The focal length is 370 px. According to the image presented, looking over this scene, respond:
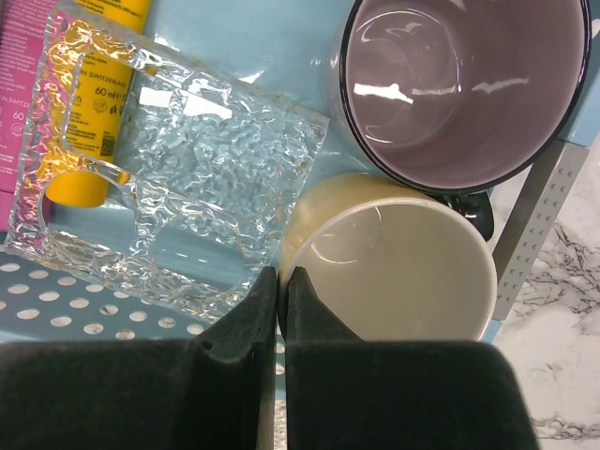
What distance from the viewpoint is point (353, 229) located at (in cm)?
20.5

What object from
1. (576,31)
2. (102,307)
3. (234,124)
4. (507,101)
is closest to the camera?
(576,31)

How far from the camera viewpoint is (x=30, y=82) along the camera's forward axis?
18.2 cm

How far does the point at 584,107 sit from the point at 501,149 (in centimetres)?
3.0

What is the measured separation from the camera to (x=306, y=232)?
126mm

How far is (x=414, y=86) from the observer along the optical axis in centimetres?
21.0

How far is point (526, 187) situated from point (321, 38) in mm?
129

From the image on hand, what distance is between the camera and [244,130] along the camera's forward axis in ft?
0.694

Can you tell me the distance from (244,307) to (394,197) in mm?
62

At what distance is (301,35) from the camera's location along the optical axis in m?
0.199

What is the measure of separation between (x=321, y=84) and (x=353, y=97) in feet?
0.067

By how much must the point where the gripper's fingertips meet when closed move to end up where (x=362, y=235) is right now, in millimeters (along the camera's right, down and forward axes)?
(39, -15, 57)

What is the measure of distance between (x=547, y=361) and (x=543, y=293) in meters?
0.059

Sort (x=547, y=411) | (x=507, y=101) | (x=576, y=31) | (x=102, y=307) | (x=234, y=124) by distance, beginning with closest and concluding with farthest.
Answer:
(x=576, y=31), (x=507, y=101), (x=102, y=307), (x=234, y=124), (x=547, y=411)

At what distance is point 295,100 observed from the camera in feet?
0.685

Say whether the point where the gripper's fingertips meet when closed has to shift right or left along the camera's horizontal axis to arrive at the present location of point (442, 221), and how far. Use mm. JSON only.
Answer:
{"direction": "right", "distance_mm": 60}

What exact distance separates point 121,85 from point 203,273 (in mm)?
119

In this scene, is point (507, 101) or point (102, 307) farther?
point (102, 307)

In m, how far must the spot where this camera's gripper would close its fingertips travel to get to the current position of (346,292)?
0.057

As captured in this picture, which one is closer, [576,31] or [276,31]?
[576,31]

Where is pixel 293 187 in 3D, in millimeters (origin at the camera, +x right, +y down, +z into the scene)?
(-5, -23, 218)

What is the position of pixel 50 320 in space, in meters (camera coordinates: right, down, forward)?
(-0.116, 0.043, 0.167)

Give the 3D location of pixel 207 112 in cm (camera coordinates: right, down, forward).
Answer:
(-5.4, -6.5, 20.7)

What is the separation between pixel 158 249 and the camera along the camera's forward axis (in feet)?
0.765

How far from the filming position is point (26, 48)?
7.05 inches

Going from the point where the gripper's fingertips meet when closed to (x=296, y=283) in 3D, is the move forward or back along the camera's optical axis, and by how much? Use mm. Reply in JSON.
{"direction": "back", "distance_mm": 28}

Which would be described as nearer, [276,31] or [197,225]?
[276,31]
